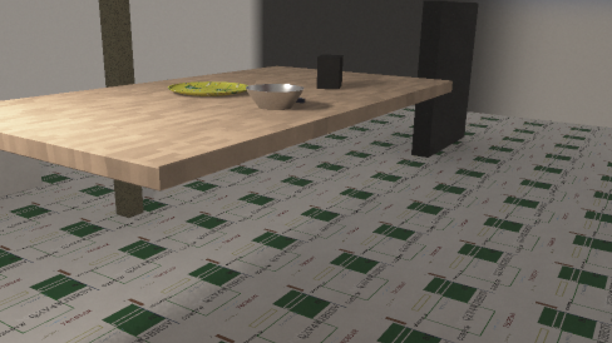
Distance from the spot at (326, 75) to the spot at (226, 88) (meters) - 0.229 meters
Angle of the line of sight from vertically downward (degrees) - 74°
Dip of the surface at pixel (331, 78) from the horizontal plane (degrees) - 89°
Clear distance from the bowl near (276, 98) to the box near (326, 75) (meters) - 0.221 meters
